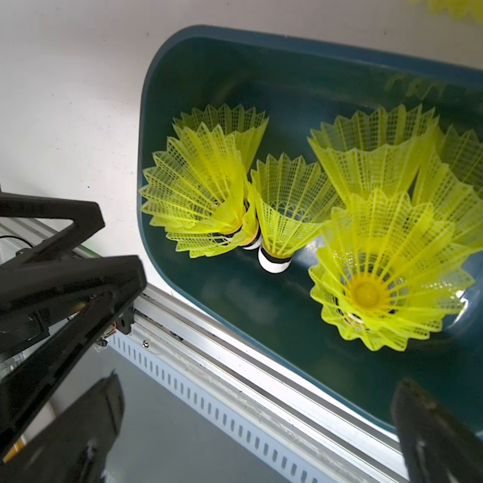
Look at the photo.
Prompt: I need the approach-axis distance from the fingertips to the shuttlecock at 279,194. In cm, please. A rough figure will do. Answer in JSON.
Response: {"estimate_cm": 13}

Prompt: can u tell if the shuttlecock at 279,194 is left or right of gripper
Answer in JSON.
Response: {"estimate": "right"}

